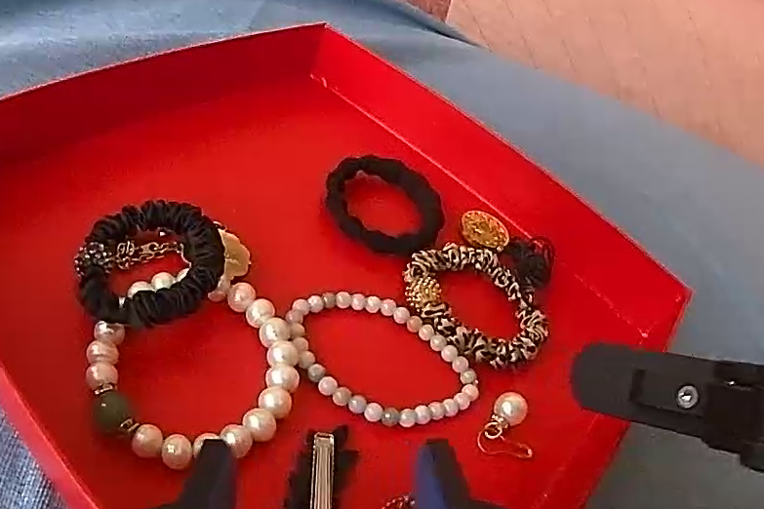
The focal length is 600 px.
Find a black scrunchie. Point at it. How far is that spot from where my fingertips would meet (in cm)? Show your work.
Where the fingertips would meet: pixel (327, 458), depth ≈ 13.1 cm
Black scrunchie: pixel (379, 167), depth ≈ 26.8 cm
Ahead = object depth − fingertip depth = 26.8 − 13.1 = 13.7 cm
Right of the fingertips ≈ 2.3 cm
Down from the fingertips ≈ -9.6 cm
Total distance = √(ahead² + right² + down²) = √(13.7² + 2.3² + (-9.6)²) = 16.9 cm
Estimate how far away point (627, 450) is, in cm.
21.2
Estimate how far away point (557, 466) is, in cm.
19.5
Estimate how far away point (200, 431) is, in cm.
16.9
